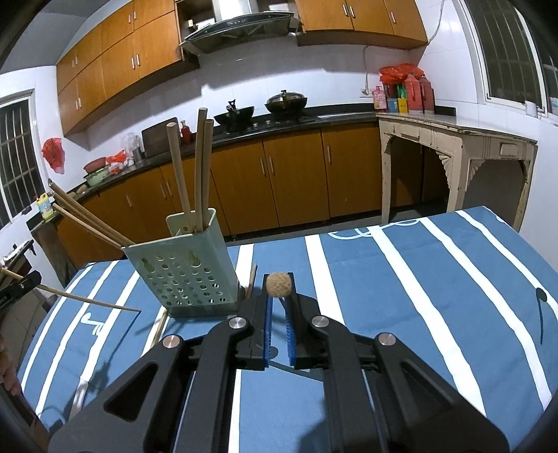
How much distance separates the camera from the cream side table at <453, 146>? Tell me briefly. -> Roughly 0.554 meters from the viewpoint.
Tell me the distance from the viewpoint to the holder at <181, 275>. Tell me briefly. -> The camera is 0.248 meters from the holder at <181, 275>.
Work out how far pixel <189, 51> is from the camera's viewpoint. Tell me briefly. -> It's about 1.172 meters away.
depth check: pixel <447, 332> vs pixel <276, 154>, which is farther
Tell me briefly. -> My answer is pixel <276, 154>.
